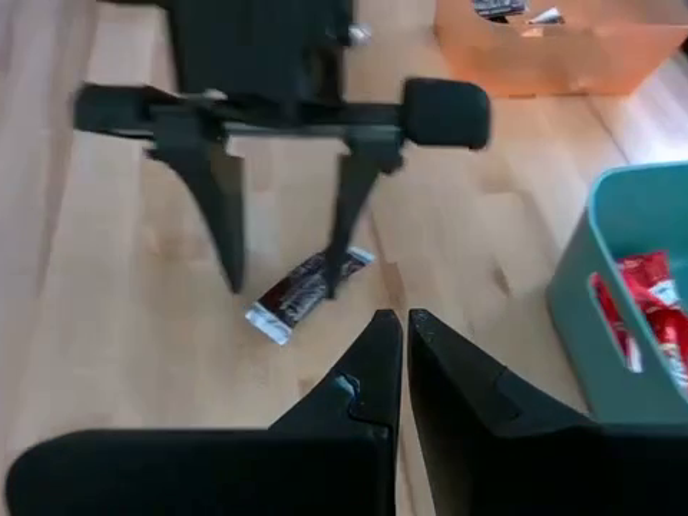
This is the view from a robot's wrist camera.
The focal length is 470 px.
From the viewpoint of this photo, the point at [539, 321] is 26.6 centimetres away.
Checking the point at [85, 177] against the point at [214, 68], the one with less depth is the point at [214, 68].
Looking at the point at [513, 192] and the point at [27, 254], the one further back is the point at [513, 192].
